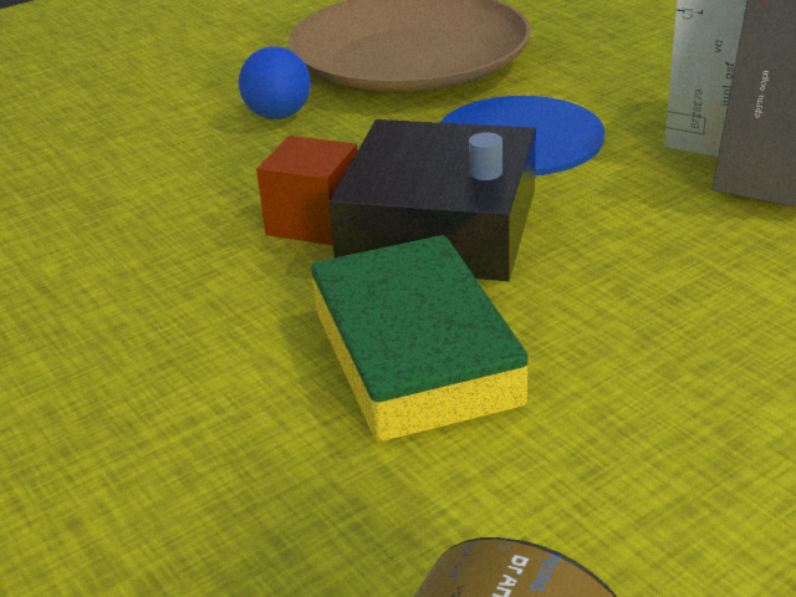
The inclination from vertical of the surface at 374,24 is 66 degrees.
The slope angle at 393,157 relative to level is 0 degrees.
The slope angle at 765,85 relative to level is 75 degrees.
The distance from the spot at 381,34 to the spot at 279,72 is 14.7 cm.
